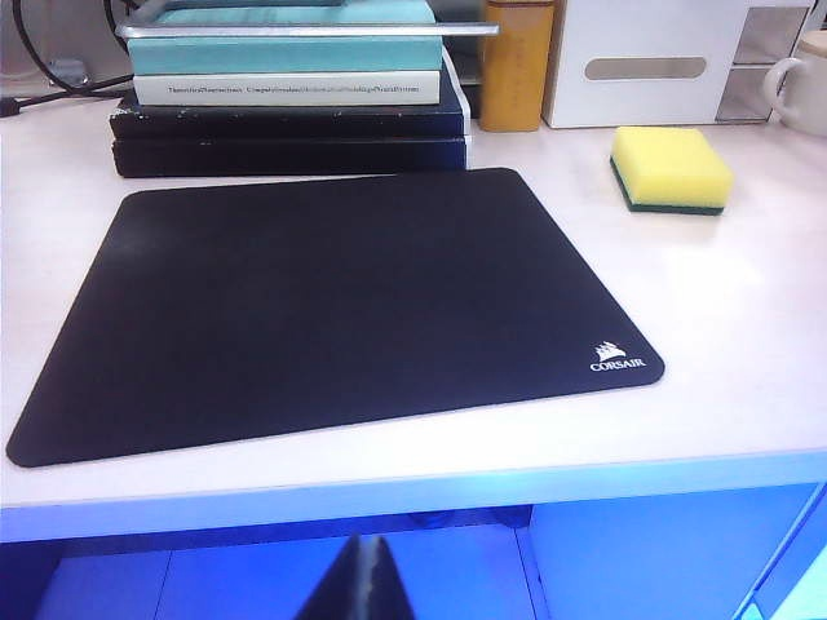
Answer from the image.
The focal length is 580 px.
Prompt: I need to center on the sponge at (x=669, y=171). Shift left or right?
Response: right

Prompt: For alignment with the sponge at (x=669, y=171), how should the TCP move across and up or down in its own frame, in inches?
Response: 7.3 in right; 1.6 in down

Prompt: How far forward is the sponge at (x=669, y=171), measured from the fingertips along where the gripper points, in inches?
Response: ~14.4 in

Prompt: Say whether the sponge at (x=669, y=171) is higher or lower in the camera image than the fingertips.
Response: higher

